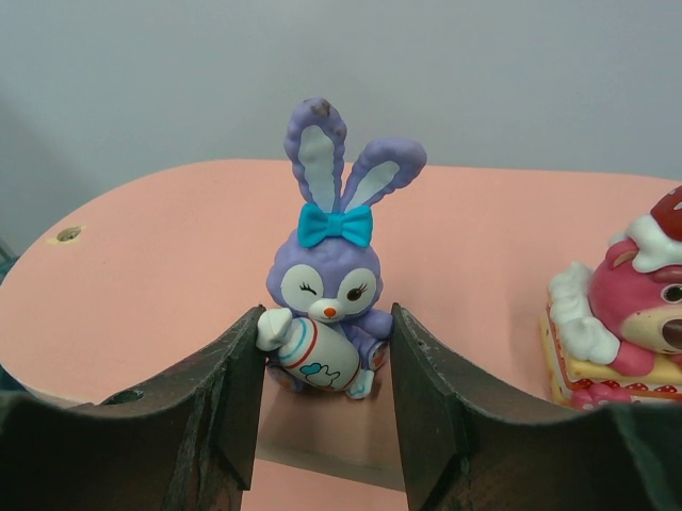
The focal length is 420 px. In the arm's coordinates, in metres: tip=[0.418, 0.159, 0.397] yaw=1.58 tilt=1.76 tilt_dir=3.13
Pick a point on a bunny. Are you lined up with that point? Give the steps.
Bunny: pixel (328, 293)
Going straight down, the gripper lands at: (330, 315)
Offset right in the picture ≈ 0.002 m
Offset up in the picture ≈ -0.013 m (as if seen from straight overhead; perspective puts the point's pixel above the landing spot)
Picture right, in the arm's axes = (cos(yaw), sin(yaw)) = (cos(1.58), sin(1.58)) = (-0.009, 1.000)
Picture up, in the arm's axes = (-sin(yaw), cos(yaw)) = (-1.000, -0.009)
Move = offset right · picture right + offset up · picture up = 0.002 · (-0.009, 1.000) + (-0.013) · (-1.000, -0.009) = (0.013, 0.002) m
Goal = tip + move = (0.418, 0.159) + (0.013, 0.002) = (0.431, 0.161) m
Distance to move = √(0.013² + 0.002²) = 0.013 m
Lined up (within 0.02 m)? 0.013 < 0.02, so yes
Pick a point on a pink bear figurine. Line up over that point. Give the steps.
Pink bear figurine: pixel (623, 313)
Going straight down, the gripper lands at: (330, 315)
Offset right in the picture ≈ 0.081 m
Offset up in the picture ≈ -0.027 m
Picture right, in the arm's axes = (cos(yaw), sin(yaw)) = (cos(1.58), sin(1.58)) = (-0.009, 1.000)
Picture up, in the arm's axes = (-sin(yaw), cos(yaw)) = (-1.000, -0.009)
Move = offset right · picture right + offset up · picture up = 0.081 · (-0.009, 1.000) + (-0.027) · (-1.000, -0.009) = (0.026, 0.081) m
Goal = tip + move = (0.418, 0.159) + (0.026, 0.081) = (0.444, 0.240) m
Distance to move = √(0.026² + 0.081²) = 0.085 m
Already lined up (within 0.02 m)? 0.085 ≥ 0.02, so no
